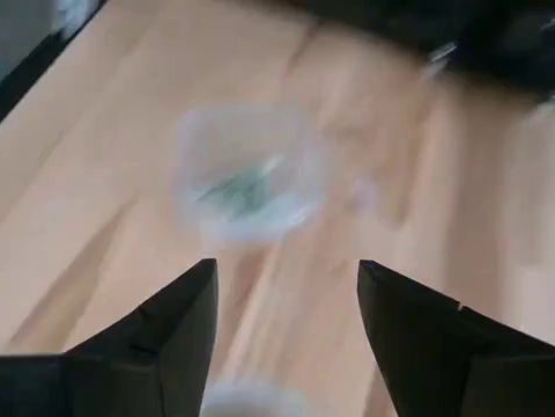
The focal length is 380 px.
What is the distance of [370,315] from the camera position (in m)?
0.10

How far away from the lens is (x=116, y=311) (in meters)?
0.22

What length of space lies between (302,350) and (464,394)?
0.18m

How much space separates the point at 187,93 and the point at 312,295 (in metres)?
0.19

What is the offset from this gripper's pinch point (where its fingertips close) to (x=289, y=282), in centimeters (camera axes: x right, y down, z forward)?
(0.4, 2.9, 13.6)

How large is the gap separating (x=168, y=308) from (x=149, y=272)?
174 millimetres

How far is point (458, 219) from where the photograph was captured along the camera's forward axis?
28.3cm

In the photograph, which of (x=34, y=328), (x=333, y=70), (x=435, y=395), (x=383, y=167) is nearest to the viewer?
(x=435, y=395)

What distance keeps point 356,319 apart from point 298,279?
0.04 meters

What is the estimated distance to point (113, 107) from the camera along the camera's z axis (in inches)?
11.32

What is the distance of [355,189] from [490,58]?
0.596 feet

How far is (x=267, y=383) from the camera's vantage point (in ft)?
0.71

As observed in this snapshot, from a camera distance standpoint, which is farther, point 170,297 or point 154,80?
point 154,80

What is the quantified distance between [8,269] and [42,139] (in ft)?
0.33

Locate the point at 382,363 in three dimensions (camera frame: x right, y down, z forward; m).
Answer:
(0.025, 0.037, 0.091)

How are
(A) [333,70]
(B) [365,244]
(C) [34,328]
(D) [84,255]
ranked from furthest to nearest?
(A) [333,70] > (B) [365,244] > (D) [84,255] > (C) [34,328]

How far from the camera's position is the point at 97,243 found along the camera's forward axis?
0.785 ft

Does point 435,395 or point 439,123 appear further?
point 439,123

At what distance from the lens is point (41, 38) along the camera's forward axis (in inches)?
12.18

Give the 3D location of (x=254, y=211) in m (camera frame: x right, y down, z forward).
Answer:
(-0.016, 0.002, 0.263)

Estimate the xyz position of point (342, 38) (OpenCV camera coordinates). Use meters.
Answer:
(0.060, -0.157, 0.352)

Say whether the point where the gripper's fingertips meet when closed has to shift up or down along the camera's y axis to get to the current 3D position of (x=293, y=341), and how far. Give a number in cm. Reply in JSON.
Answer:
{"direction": "down", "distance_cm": 6.2}

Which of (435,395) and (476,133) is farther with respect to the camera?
(476,133)

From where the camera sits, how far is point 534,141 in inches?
12.79

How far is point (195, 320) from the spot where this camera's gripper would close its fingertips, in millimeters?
37

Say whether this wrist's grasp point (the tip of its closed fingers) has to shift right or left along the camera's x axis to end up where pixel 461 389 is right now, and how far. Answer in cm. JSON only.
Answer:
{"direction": "right", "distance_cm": 2.6}

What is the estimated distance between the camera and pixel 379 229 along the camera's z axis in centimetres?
27.1
